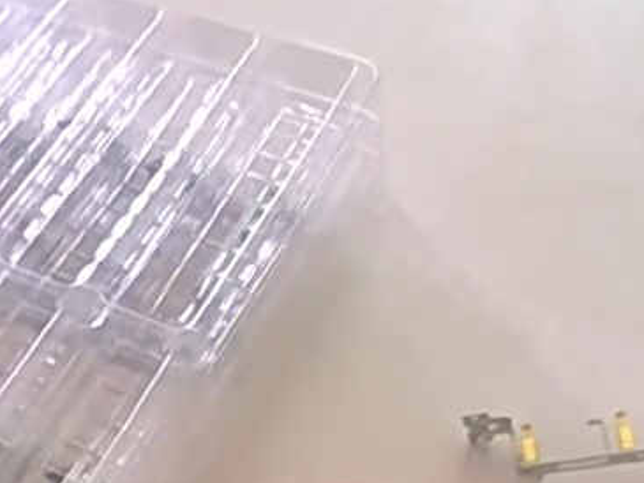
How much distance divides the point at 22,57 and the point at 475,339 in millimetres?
272

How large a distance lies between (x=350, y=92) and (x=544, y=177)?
0.457 ft

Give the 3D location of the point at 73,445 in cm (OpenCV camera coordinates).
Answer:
(-10.0, 8.2, 41.9)

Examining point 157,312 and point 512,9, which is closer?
point 157,312

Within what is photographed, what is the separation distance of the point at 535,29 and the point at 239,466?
33.0 centimetres

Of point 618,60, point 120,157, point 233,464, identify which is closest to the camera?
point 233,464

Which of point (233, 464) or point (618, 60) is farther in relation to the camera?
point (618, 60)

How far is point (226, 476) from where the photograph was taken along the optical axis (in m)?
0.437

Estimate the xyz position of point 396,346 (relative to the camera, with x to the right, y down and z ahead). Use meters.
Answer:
(0.035, 0.050, 0.504)

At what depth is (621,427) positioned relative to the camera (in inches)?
17.19

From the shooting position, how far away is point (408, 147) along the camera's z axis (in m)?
0.577

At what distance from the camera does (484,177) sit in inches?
22.51

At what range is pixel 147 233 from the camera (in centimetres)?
48.1

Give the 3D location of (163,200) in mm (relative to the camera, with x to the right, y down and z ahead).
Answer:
(-74, -19, 495)

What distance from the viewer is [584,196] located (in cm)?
56.5

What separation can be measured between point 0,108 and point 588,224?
304mm

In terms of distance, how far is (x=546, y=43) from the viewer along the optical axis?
627mm

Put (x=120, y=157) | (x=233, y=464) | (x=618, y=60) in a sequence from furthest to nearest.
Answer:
1. (x=618, y=60)
2. (x=120, y=157)
3. (x=233, y=464)

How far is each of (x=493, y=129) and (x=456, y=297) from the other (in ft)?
0.365

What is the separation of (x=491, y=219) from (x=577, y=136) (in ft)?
0.245

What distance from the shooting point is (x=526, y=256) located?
54.2 centimetres

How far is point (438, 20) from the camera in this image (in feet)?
2.092

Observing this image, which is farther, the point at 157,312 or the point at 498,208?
the point at 498,208
